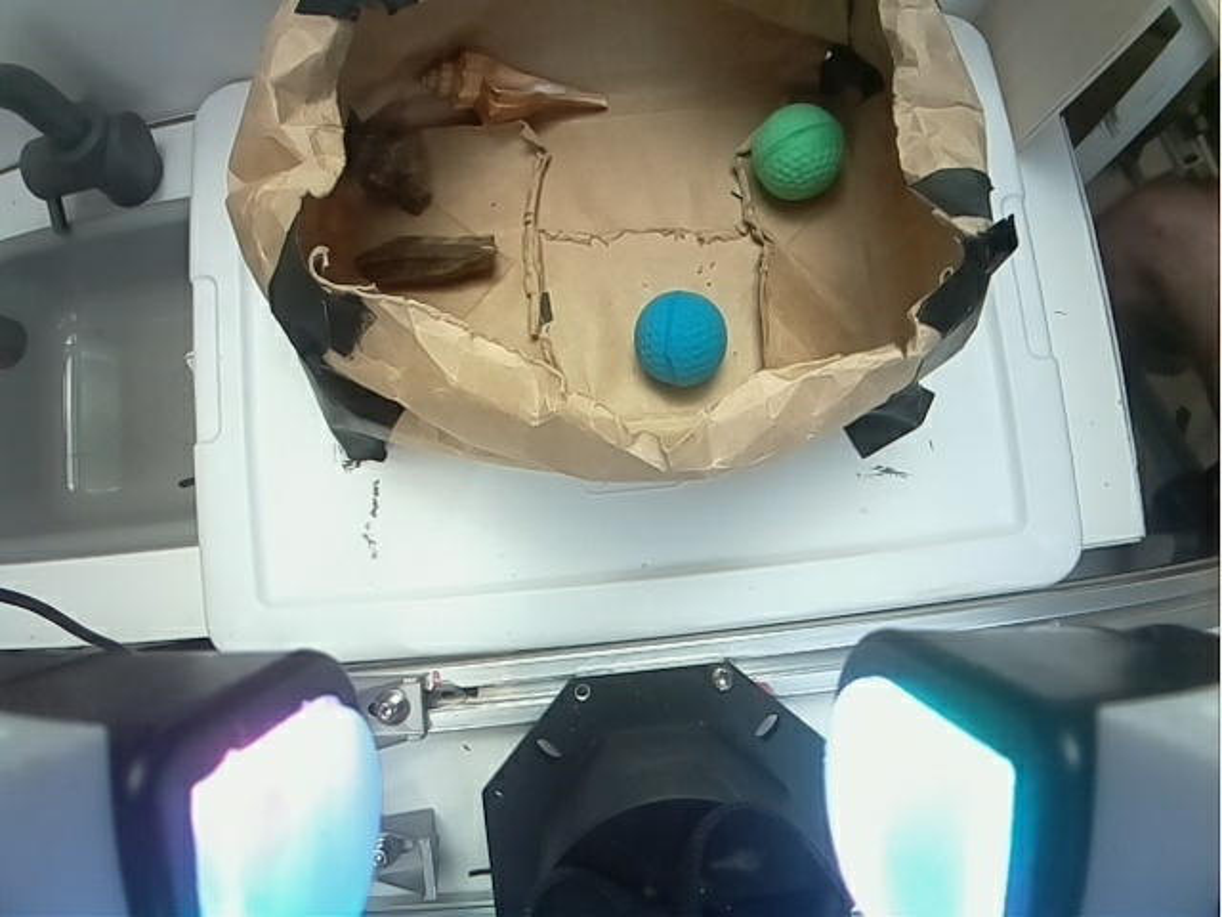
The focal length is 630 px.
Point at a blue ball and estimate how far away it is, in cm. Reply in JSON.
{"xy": [680, 337], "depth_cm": 26.2}
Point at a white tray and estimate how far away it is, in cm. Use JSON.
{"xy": [631, 556], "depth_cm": 28.5}
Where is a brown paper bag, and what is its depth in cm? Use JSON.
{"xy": [571, 430], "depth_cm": 16.6}
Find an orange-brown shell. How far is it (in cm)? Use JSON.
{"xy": [516, 86], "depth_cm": 28.5}
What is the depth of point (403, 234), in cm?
30.3
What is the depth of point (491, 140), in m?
0.30
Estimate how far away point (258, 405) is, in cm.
29.5
